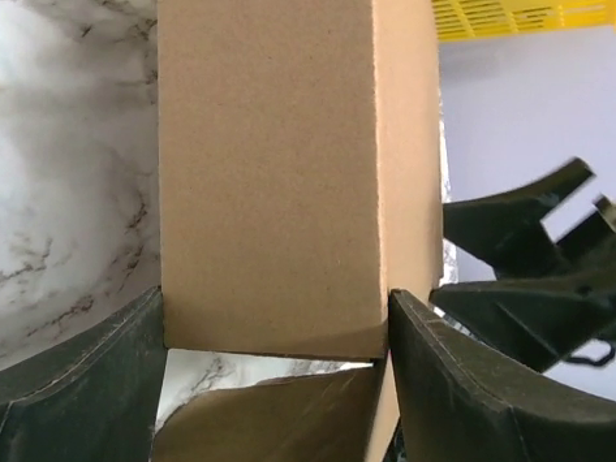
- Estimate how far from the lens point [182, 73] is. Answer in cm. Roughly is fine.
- About 13cm.
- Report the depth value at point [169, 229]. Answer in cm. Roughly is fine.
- About 13cm.
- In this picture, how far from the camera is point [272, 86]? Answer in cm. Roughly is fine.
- About 13cm.
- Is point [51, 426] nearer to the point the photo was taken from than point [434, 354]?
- Yes.
